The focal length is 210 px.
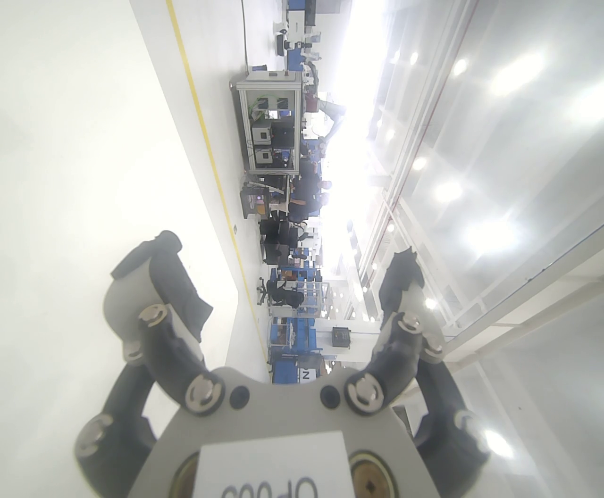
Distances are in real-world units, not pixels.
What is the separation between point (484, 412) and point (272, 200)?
6.139 metres

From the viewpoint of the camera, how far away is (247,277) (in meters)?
3.718

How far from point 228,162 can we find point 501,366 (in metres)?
6.531

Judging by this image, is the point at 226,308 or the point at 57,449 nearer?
the point at 57,449

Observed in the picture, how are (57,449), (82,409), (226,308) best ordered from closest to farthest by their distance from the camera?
(57,449)
(82,409)
(226,308)

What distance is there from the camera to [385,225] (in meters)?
7.093

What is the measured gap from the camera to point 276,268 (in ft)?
21.456

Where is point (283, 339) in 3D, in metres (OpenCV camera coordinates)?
(-0.217, 2.785, 6.373)

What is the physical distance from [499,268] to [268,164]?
483.9 centimetres

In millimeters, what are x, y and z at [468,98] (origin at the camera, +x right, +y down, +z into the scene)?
(3622, -3040, 4283)

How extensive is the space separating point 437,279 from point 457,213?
1.746 m

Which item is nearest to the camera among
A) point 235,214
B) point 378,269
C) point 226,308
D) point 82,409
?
point 82,409

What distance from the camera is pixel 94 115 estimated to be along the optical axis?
0.273 meters

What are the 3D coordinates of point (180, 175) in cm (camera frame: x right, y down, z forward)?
(-25.1, -16.5, 48.0)

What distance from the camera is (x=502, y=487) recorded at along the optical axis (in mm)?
3682

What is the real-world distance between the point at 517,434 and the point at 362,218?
594.1cm

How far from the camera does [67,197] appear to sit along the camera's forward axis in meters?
0.242

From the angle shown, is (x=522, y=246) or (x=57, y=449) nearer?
(x=57, y=449)

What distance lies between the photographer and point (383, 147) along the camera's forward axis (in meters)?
6.631

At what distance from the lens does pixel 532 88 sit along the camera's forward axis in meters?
3.281

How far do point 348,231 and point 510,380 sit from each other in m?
5.268

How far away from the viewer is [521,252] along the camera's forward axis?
3.731 meters

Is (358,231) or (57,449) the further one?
(358,231)
